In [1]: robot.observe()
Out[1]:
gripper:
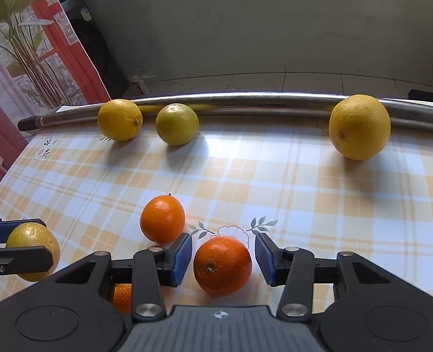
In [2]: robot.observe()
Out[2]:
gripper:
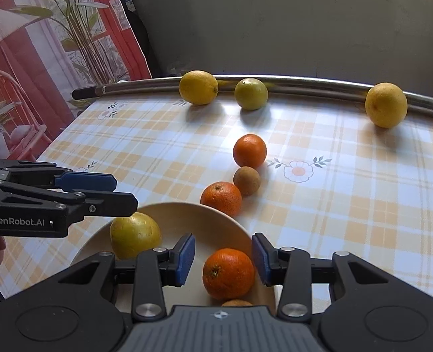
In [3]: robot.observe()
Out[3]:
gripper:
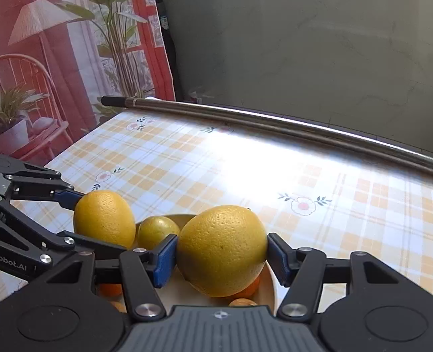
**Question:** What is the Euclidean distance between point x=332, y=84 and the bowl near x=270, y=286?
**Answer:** They're about 1313 millimetres apart.

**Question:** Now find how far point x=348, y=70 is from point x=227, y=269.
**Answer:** Approximately 1343 millimetres.

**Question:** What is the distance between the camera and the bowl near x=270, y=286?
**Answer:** 196 millimetres from the camera.

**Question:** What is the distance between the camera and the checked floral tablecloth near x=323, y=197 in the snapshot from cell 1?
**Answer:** It's roughly 187 millimetres from the lens.

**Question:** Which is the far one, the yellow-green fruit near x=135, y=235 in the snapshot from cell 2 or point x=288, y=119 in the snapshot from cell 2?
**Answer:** Farther: point x=288, y=119 in the snapshot from cell 2

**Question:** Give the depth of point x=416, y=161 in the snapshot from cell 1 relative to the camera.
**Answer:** Around 176 millimetres.

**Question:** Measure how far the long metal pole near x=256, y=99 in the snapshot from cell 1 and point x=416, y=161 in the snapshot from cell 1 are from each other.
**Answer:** About 177 millimetres, straight-line.

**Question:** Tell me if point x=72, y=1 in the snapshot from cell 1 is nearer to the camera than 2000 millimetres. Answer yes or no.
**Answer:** yes

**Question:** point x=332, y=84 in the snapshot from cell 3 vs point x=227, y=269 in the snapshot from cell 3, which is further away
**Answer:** It's point x=332, y=84 in the snapshot from cell 3.

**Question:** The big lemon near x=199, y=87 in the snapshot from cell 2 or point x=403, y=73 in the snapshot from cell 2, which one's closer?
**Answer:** Looks like the big lemon near x=199, y=87 in the snapshot from cell 2.

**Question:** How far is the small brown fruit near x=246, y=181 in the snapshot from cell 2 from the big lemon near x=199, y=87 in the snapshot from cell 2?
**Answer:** My estimate is 189 millimetres.

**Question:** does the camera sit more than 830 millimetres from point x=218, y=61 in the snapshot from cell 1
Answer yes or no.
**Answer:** yes

